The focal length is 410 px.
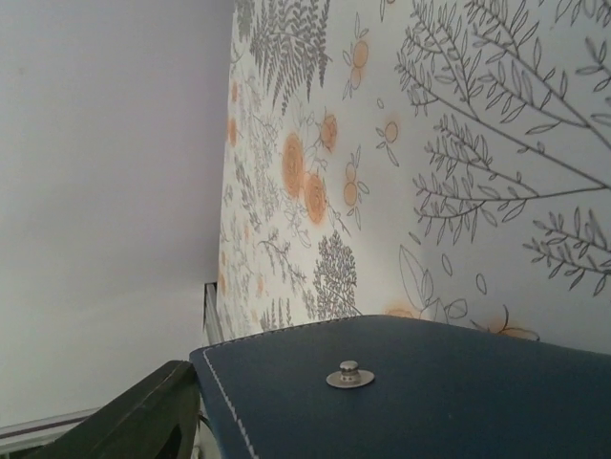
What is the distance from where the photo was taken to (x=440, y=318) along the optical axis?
13.8cm

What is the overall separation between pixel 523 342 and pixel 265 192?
24.9 cm

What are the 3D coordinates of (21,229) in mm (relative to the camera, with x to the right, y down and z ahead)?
(-344, 1, 505)

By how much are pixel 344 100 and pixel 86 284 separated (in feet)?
1.738

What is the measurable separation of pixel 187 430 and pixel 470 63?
0.401ft

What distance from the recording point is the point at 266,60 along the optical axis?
0.982ft

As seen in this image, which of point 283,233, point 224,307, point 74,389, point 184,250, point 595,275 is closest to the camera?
point 595,275

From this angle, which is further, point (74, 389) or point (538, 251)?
point (74, 389)

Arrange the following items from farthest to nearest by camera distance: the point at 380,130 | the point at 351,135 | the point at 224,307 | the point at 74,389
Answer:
1. the point at 74,389
2. the point at 224,307
3. the point at 351,135
4. the point at 380,130

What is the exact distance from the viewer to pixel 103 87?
1.450ft

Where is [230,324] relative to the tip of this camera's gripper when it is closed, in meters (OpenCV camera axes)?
(-0.096, 0.080, 0.405)

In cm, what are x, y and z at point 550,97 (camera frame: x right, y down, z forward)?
(5.9, -3.2, 9.6)

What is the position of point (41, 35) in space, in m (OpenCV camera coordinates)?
(-0.251, -0.184, 0.398)

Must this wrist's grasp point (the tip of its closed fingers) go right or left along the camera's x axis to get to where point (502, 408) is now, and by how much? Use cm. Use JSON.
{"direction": "right", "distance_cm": 2.7}

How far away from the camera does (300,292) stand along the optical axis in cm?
26.4

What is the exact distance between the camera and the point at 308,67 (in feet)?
0.756

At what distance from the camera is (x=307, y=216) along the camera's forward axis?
0.245 meters

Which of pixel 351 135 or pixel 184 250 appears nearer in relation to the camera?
pixel 351 135

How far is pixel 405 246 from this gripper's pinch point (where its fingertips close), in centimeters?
7.4

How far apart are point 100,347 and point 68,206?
27.2 cm

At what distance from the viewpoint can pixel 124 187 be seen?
1.700ft

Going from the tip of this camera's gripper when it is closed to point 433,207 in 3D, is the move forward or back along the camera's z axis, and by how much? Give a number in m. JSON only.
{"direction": "forward", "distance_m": 0.043}

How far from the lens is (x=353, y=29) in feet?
0.594

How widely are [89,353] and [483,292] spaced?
27.49 inches

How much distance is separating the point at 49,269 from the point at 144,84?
28.3 centimetres

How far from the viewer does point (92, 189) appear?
0.506 meters
